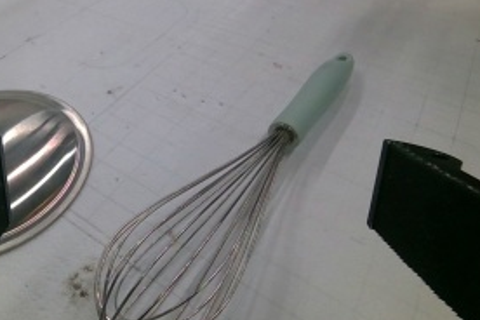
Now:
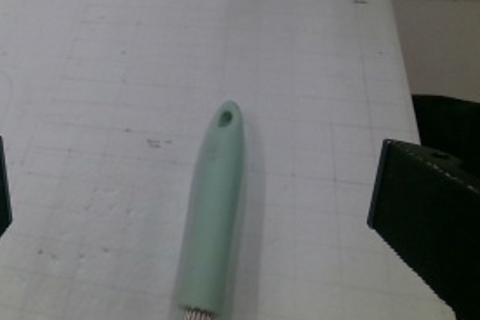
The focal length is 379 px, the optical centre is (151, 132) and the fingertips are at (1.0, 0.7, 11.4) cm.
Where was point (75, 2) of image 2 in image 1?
out of view
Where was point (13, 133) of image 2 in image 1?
[178, 32]
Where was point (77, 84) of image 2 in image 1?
[233, 23]
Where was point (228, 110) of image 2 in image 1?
[345, 56]
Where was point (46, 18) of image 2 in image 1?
out of view
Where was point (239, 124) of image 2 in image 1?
[350, 63]
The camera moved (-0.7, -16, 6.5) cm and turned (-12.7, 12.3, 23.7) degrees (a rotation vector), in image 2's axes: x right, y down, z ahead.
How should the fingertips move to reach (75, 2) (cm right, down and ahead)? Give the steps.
Same point in image 1: out of view, so can't triangulate
Depth by eye ≈ 32.5 cm
Right of the camera = (x - centre x) * depth / focal length = (75 - 151) * 32.5 / 379 = -6.5 cm
Down from the camera = (y - centre y) * depth / focal length = (2 - 132) * 32.5 / 379 = -11.1 cm
From the fingertips = (right, down, depth) - fingertips = (-6.5, -11.1, 32.5) - (1.0, 0.7, 11.4) = (-7.5, -11.8, 21.1) cm
If I closed now, would that point be between the fingertips? no
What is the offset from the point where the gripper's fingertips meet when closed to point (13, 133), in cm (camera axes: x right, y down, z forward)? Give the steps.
Same point in image 1: (178, 32)
Lens distortion: small
Corrected for the turn = (178, 32) rotated by (12.7, -12.3, -23.7) degrees = (31, -51)
Shift in y = -51 - 133 = -184 px
Pixels from centre = -51 - 132 = -183 px
Depth = (focal length * move down - pixels from centre * move ahead) / shift = (379 * (-16) - (-183) * 6.5) / (-184) = (-6064 - (-1189.5)) / (-184) = -4874.5 / (-184) = 26.5 cm
Right of the camera = (x - centre x) * depth / focal length = (13 - 151) * 26.5 / 379 = -9.6 cm
Down from the camera = (y - centre y) * depth / focal length = (133 - 132) * 26.5 / 379 = 0.1 cm
From the fingertips = (right, down, depth) - fingertips = (-9.6, 0.1, 26.5) - (1.0, 0.7, 11.4) = (-10.6, -0.6, 15.1) cm
If I closed now, would that point be between the fingertips? no
